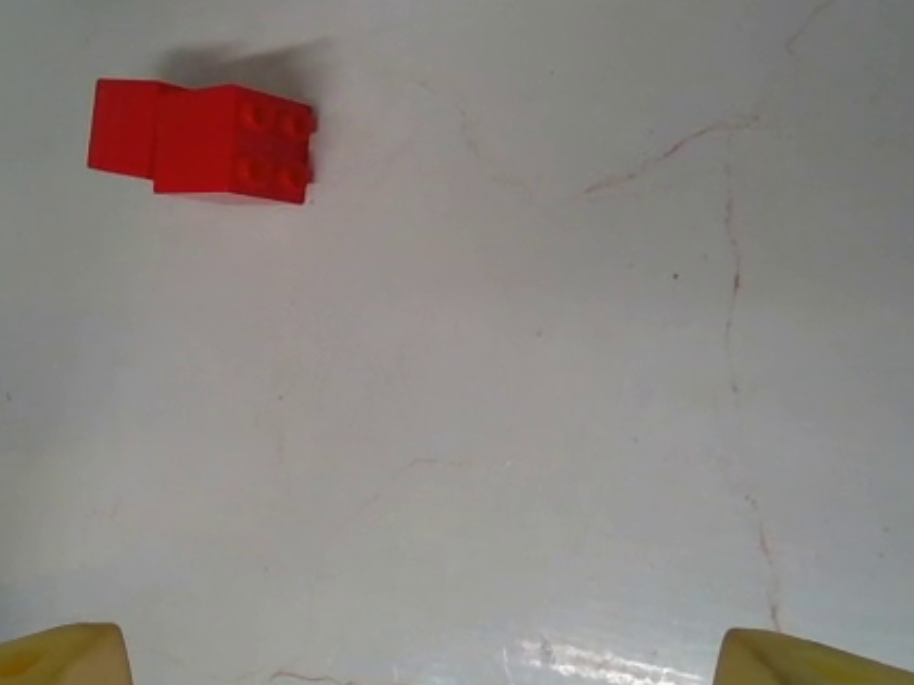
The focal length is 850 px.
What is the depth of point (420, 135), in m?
0.242
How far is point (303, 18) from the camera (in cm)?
27.1
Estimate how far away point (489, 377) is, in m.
0.228
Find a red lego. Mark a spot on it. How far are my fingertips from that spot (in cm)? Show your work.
Where the fingertips would meet: at (422, 668), depth ≈ 9.4 cm
Red lego: at (210, 139), depth ≈ 25.3 cm
Ahead = object depth − fingertip depth = 25.3 − 9.4 = 15.9 cm
Right of the fingertips ≈ -6.1 cm
Down from the fingertips ≈ -10.1 cm
Straight-line distance = √(ahead² + right² + down²) = √(15.9² + (-6.1)² + (-10.1)²) = 19.8 cm
